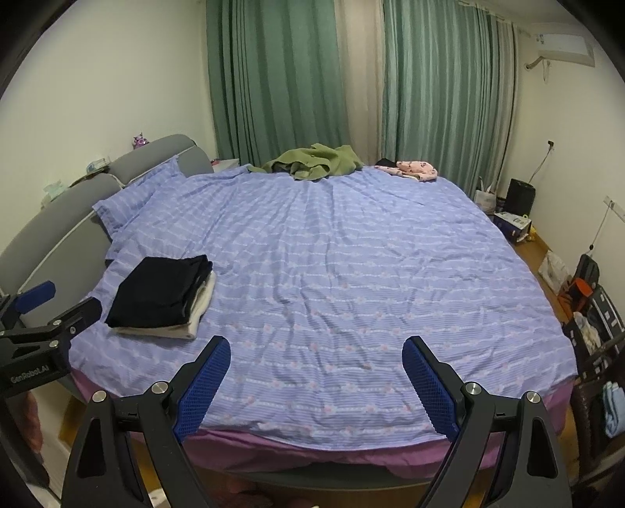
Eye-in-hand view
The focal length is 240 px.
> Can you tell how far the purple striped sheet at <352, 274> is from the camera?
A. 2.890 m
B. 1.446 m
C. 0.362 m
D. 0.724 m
D
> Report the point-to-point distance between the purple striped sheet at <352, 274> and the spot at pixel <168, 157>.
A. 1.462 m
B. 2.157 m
A
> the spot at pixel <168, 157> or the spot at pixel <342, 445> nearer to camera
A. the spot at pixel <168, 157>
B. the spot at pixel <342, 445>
B
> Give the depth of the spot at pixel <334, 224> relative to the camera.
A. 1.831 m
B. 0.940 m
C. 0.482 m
B
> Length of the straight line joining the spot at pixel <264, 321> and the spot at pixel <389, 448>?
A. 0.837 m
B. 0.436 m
B
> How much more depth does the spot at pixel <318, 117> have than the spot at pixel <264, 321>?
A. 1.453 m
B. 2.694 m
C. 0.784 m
A
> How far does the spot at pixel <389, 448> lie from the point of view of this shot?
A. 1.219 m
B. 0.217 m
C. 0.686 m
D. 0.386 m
D
